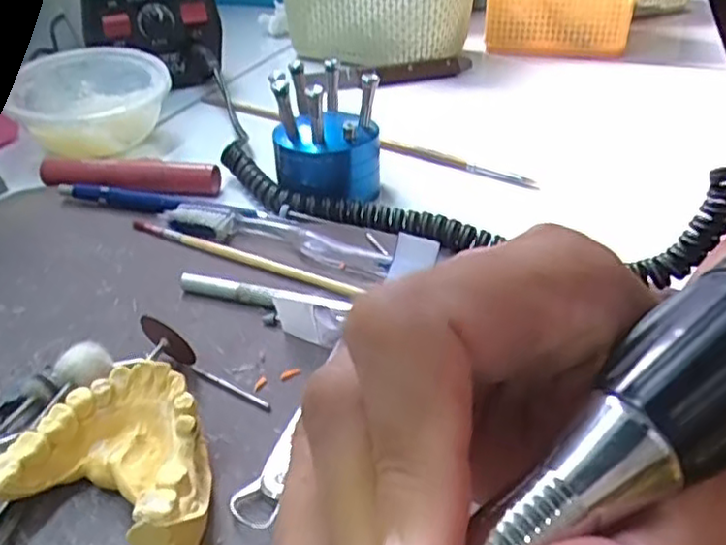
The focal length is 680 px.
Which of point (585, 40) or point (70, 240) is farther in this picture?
point (585, 40)

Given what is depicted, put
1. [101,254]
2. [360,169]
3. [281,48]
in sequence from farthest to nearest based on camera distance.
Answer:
[281,48] > [360,169] > [101,254]

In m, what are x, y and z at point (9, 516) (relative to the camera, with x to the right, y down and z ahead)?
(-0.107, 0.074, 0.206)

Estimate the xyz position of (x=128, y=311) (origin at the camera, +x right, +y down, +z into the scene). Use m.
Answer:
(-0.102, 0.017, 0.296)

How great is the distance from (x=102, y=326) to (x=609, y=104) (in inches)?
20.69

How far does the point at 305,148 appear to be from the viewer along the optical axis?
0.362 meters

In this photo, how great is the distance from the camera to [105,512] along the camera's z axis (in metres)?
0.207

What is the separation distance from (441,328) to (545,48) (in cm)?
57.2

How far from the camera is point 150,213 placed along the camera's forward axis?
0.367 metres

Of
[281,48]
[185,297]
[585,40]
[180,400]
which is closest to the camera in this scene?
[180,400]

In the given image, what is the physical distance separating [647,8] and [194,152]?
524 mm

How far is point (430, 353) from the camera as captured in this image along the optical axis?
10.4 cm

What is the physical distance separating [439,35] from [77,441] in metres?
0.459

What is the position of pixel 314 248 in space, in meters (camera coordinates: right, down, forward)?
(-0.023, -0.011, 0.328)

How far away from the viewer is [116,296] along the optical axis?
0.305 m

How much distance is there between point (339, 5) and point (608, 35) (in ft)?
0.782

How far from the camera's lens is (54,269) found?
32.7 cm

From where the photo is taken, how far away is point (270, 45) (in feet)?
2.362

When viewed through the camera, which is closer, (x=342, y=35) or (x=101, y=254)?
(x=101, y=254)

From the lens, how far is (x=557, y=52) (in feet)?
2.007

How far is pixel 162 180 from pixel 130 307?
4.64 inches

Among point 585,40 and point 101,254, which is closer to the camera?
point 101,254

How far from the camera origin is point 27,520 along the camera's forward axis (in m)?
0.206
